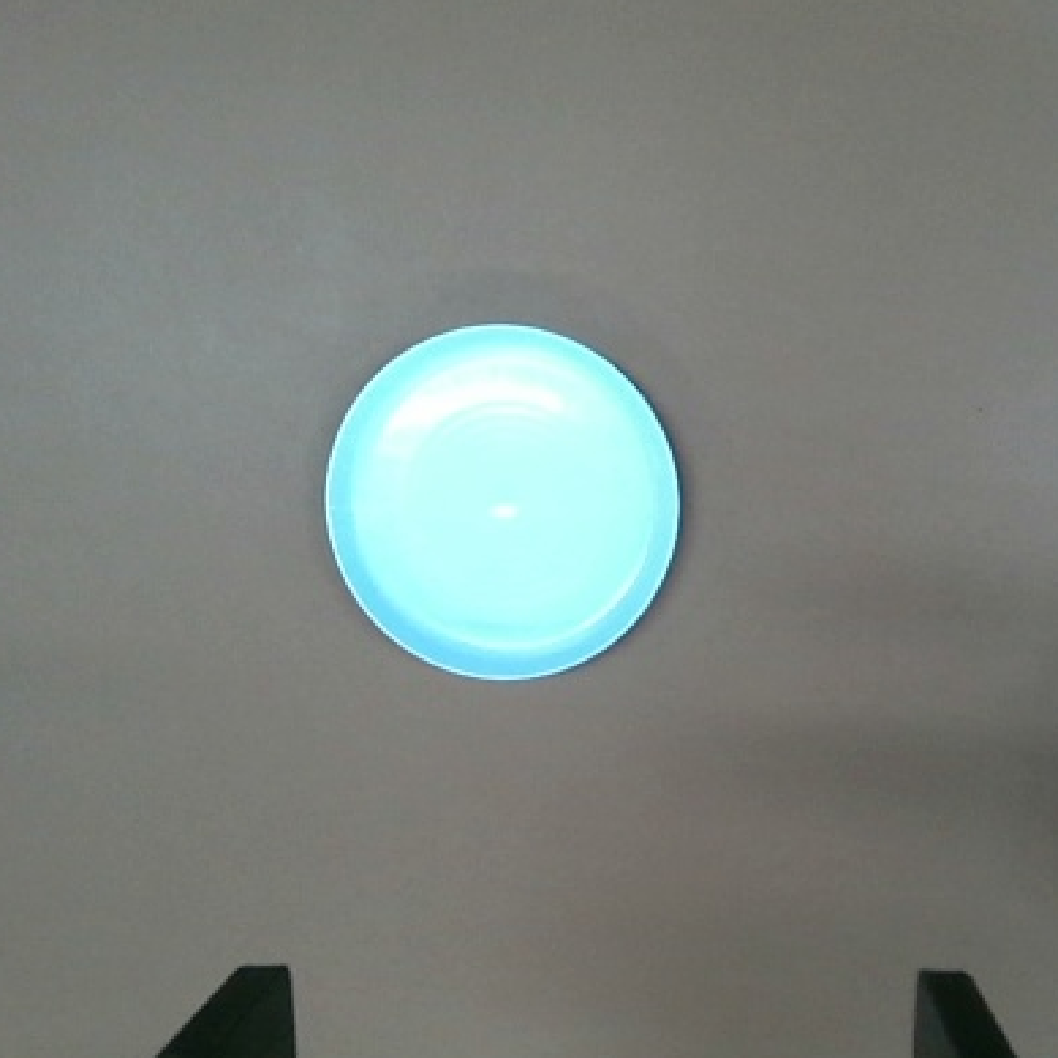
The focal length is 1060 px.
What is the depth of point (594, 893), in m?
0.60
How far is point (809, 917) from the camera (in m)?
0.61
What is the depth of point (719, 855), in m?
0.60
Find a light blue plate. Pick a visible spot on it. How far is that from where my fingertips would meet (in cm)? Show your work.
Where the fingertips would meet: pixel (603, 1030), depth ≈ 16.4 cm
Light blue plate: pixel (501, 499), depth ≈ 56.4 cm
Ahead = object depth - fingertip depth = 56.4 - 16.4 = 40.0 cm
Right of the fingertips ≈ -7.9 cm
Down from the fingertips ≈ -13.3 cm
Straight-line distance = sqrt(ahead^2 + right^2 + down^2) = sqrt(40.0^2 + (-7.9)^2 + (-13.3)^2) = 42.9 cm
